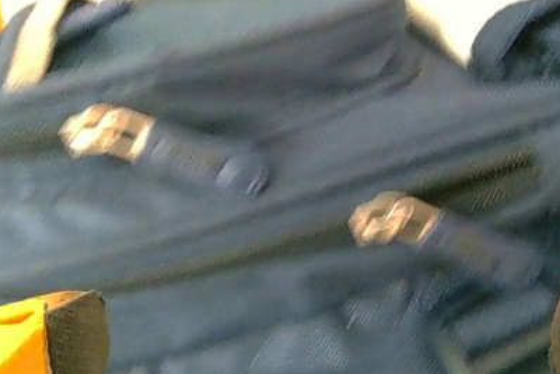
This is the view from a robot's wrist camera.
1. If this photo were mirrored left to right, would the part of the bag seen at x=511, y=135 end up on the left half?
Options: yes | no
yes
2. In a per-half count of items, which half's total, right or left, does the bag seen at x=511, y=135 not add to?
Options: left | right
left
